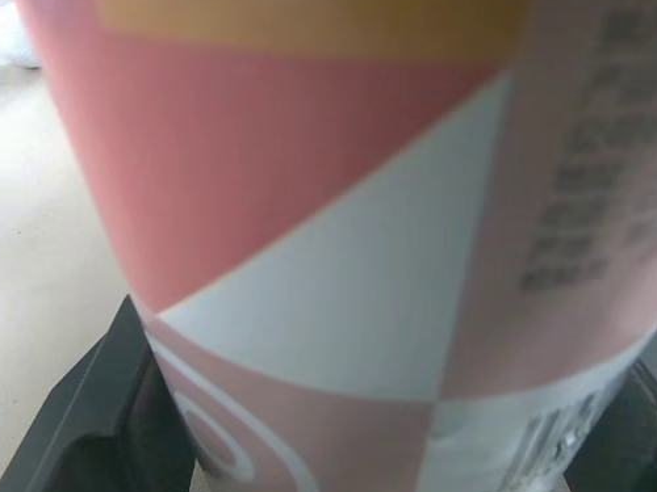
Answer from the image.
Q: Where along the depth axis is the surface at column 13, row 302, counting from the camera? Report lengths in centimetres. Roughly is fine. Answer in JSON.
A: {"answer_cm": 13}
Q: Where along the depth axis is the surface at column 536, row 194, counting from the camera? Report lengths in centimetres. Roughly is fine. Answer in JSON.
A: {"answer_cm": 4}
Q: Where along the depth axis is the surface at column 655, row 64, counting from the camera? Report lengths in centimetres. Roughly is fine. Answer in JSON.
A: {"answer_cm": 4}
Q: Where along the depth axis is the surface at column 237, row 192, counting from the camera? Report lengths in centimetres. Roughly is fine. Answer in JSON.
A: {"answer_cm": 4}
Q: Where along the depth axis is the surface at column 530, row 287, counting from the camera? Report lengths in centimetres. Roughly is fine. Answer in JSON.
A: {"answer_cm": 5}
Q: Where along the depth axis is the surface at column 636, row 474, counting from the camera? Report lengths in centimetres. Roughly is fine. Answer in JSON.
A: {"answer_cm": 6}
